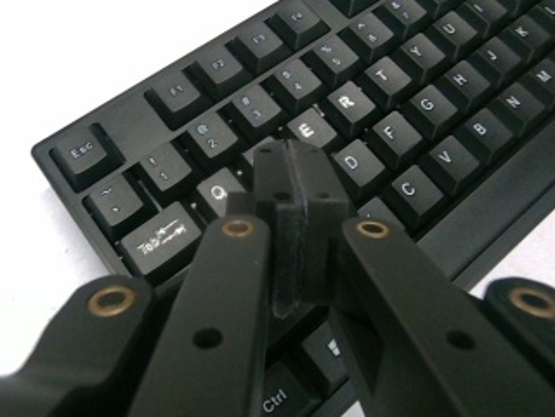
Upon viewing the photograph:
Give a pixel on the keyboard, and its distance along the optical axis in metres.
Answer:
[411,105], 0.139 metres

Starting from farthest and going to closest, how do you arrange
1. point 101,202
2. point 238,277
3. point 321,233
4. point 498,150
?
point 498,150
point 101,202
point 321,233
point 238,277

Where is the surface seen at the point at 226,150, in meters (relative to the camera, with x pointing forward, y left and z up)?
(0.125, 0.017, 0.019)

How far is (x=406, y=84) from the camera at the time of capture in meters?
0.141

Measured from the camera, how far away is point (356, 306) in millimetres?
75

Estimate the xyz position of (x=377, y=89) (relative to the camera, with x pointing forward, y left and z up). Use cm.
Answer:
(14.0, -3.6, 4.4)

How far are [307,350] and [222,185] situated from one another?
5.6cm

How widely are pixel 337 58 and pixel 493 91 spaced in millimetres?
62

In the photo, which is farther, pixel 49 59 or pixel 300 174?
pixel 49 59

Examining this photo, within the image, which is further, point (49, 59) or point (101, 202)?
point (49, 59)

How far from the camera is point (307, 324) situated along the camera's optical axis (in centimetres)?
11.3

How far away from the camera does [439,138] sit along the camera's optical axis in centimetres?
14.0

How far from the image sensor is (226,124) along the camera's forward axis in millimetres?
129

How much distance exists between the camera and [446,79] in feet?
0.472

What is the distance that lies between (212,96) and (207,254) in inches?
3.25

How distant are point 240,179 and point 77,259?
6.5 cm

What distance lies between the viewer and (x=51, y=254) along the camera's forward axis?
0.421 ft

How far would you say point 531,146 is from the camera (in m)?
0.138
